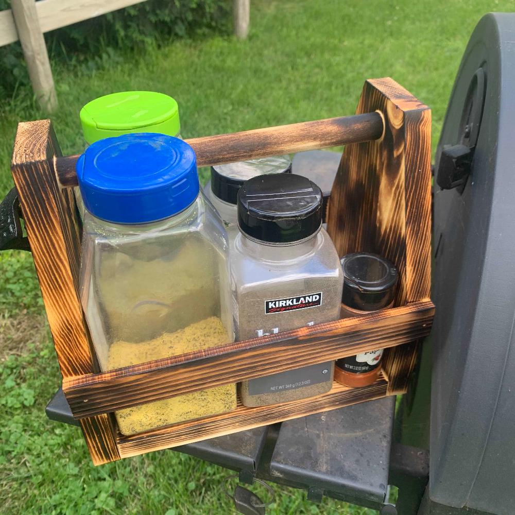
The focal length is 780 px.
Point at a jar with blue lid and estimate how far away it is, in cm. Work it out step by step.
Pixel: (153, 267)
Endpoints: (132, 135), (175, 422)
Size in pixels = sqrt((175 - 132)**2 + (422 - 135)**2) = 290 px
Actual size ~ 20.5 cm
Distance from the camera = focal length * actual size / size in pixels = 780 * 20.5 / 290 = 55.1 cm
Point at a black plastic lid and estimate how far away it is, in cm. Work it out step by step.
Pixel: (279, 208)
Endpoints: (238, 208), (321, 207)
Size in pixels = sqrt((321 - 238)**2 + (208 - 207)**2) = 83 px
Actual size ~ 5.8 cm
Distance from the camera = focal length * actual size / size in pixels = 780 * 5.8 / 83 = 54.5 cm
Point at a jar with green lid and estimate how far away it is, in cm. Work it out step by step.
Pixel: (127, 119)
Endpoints: (84, 137), (173, 99)
Size in pixels = sqrt((173 - 84)**2 + (137 - 99)**2) = 97 px
Actual size ~ 7.4 cm
Distance from the camera = focal length * actual size / size in pixels = 780 * 7.4 / 97 = 59.5 cm
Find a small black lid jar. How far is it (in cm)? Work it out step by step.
Pixel: (361, 299)
Endpoints: (356, 386), (370, 253)
Size in pixels = sqrt((370 - 356)**2 + (386 - 253)**2) = 134 px
Actual size ~ 10.3 cm
Distance from the camera = focal length * actual size / size in pixels = 780 * 10.3 / 134 = 60.0 cm
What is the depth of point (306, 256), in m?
0.577
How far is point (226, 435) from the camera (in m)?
0.614
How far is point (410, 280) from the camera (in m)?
0.582
